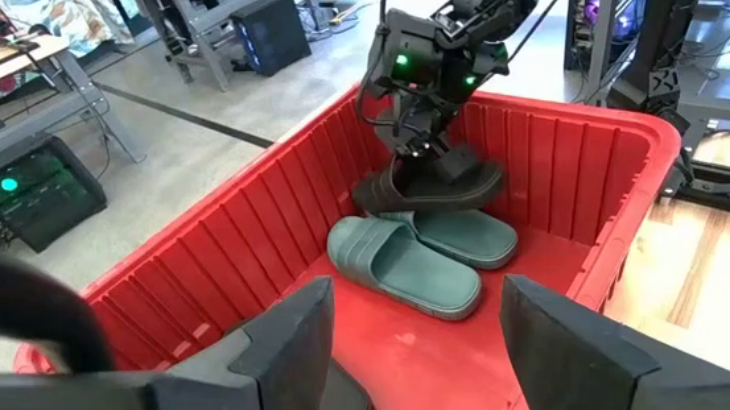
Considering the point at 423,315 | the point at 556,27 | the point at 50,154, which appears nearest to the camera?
the point at 423,315

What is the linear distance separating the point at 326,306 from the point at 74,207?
2.96 m

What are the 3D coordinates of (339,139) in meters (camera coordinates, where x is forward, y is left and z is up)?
(0.654, 0.038, 0.100)

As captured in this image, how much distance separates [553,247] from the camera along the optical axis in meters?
0.59

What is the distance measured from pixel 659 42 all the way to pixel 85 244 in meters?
2.71

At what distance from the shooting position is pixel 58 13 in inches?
179.55

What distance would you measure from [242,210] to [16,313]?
519 mm

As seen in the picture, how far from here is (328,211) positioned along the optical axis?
0.68 meters

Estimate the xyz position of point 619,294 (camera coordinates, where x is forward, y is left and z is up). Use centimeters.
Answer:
(51.5, -31.8, -11.2)

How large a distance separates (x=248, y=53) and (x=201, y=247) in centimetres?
331.3

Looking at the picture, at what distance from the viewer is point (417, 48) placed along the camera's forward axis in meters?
0.45

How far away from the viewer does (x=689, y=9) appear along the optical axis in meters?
0.47

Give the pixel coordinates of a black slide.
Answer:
[437,181]

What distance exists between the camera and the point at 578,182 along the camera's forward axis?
51.7 centimetres

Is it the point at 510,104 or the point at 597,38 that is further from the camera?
the point at 597,38

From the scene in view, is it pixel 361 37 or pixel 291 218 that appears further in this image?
pixel 361 37

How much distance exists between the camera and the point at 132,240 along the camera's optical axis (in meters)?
2.32

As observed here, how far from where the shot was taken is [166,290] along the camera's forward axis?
0.51 meters
